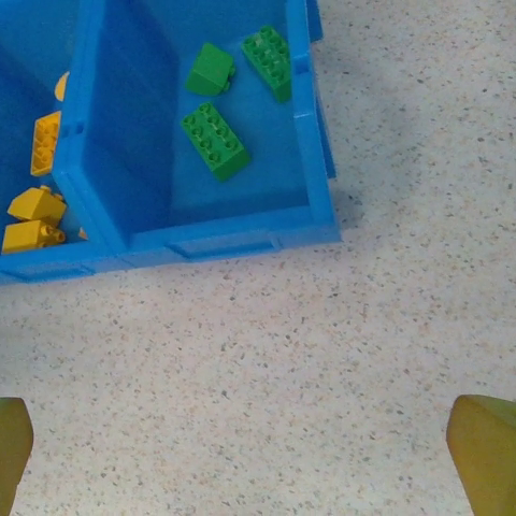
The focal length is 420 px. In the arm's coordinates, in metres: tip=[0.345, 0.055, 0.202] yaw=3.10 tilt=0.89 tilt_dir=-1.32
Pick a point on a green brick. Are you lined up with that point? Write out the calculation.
Green brick: pixel (219, 145)
Where the gripper would land if lowered vertically: (343, 425)
Error right in the image ≈ -0.071 m
Error up in the image ≈ 0.207 m
Image right, in the arm's axes = (cos(yaw), sin(yaw)) = (cos(3.10), sin(3.10)) = (-0.999, 0.042)
Image up, in the arm's axes = (-sin(yaw), cos(yaw)) = (-0.042, -0.999)
Move = error right * image right + error up * image up = -0.071 * (-0.999, 0.042) + 0.207 * (-0.042, -0.999) = (0.062, -0.210) m
New position = tip + move = (0.345, 0.055) + (0.062, -0.210) = (0.407, -0.155) m
Length of the move = sqrt(0.062^2 + (-0.210)^2) = 0.219 m
Lined up (within 0.02 m)? 0.219 >= 0.02, so no
